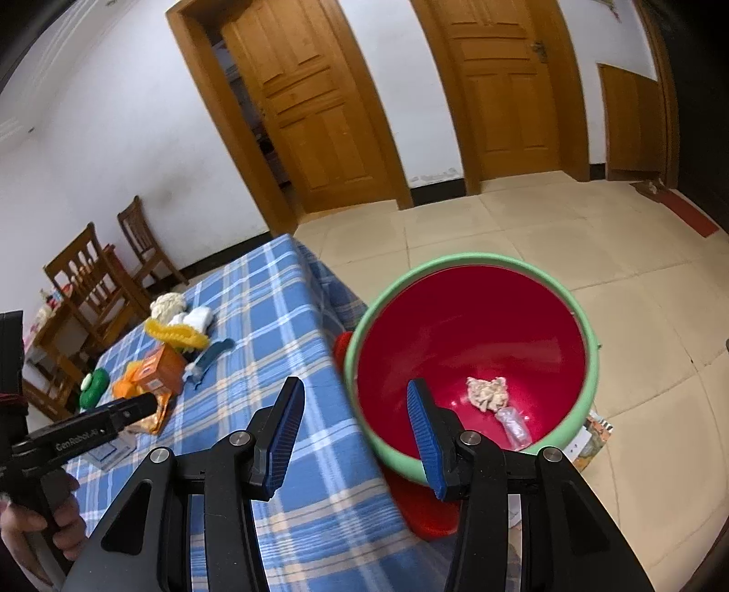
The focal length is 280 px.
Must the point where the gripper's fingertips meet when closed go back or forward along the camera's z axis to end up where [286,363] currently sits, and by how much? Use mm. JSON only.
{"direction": "forward", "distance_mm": 115}

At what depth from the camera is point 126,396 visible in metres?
0.254

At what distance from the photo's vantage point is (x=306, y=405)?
0.670 feet

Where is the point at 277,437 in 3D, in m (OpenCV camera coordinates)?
(-0.025, 0.040, 0.080)

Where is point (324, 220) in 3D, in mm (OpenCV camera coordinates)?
(-244, -655, 1955)

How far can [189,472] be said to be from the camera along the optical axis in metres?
0.062

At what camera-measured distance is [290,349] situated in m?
0.256

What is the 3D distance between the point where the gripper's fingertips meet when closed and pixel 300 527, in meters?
0.104

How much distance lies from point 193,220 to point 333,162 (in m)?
1.128

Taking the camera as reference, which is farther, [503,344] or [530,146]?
[530,146]

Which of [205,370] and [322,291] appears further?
[322,291]

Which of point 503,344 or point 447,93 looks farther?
point 447,93

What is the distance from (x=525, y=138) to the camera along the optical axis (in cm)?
141.1

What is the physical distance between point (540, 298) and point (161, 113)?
2215mm

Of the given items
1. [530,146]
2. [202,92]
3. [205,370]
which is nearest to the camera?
[205,370]

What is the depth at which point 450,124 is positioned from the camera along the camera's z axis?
127.7cm

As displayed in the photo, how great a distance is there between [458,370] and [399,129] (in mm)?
1442

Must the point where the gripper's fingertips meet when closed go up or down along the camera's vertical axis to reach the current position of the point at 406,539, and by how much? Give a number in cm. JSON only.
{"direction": "down", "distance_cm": 8.9}

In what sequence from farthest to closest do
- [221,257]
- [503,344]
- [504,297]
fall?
1. [221,257]
2. [503,344]
3. [504,297]

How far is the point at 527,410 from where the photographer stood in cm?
35.6

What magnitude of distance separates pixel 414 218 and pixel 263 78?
1.489 meters

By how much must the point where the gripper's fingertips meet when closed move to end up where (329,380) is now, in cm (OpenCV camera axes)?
(-2.3, 1.8, 8.5)

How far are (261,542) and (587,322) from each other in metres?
0.303

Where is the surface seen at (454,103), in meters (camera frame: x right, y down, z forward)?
(0.537, -1.162, 1.184)

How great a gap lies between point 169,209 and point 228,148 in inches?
28.95

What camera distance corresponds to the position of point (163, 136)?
1306 millimetres

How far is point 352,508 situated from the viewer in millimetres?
136
